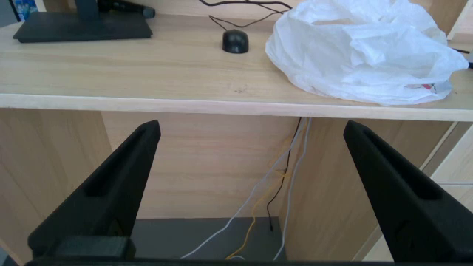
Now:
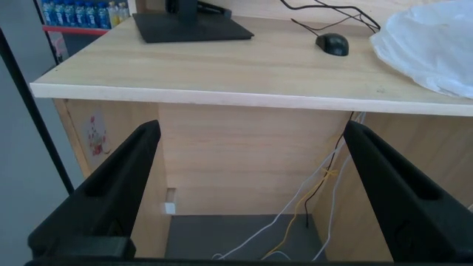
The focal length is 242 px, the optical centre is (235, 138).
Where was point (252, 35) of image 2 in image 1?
[151, 33]
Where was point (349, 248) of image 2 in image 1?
[301, 254]
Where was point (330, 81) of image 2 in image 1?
[189, 81]
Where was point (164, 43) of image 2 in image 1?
[42, 43]
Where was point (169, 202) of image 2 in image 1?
hidden
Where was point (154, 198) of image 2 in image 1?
hidden
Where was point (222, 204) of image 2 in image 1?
[181, 206]
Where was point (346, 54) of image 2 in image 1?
[245, 51]
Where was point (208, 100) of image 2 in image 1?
[28, 104]
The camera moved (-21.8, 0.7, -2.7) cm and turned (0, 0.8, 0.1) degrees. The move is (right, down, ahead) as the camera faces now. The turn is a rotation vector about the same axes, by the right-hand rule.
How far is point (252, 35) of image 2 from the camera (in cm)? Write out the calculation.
Same point in image 1: (151, 33)
Lens distortion: small
Corrected for the turn = (151, 33) rotated by (0, -0.8, -0.1) degrees = (147, 33)
Shift in x = 147 − 252 = -105 px
Pixels from centre = 147 − 235 = -88 px
Depth = (focal length × move right − pixels from centre × move ahead) / shift = (242 × (-21.8) − (-88) × (-2.7)) / (-105) = (-5275.6 − 237.6) / (-105) = -5513.2 / (-105) = 52.5 cm
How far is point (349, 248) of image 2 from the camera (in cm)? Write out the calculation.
Same point in image 1: (301, 254)
Lens distortion: small
Corrected for the turn = (301, 254) rotated by (0, -0.8, -0.1) degrees = (298, 253)
Shift in x = 298 − 349 = -51 px
Pixels from centre = 298 − 235 = 63 px
Depth = (focal length × move right − pixels from centre × move ahead) / shift = (242 × (-21.8) − 63 × (-2.7)) / (-51) = (-5275.6 − (-170.1)) / (-51) = -5105.5 / (-51) = 100.1 cm
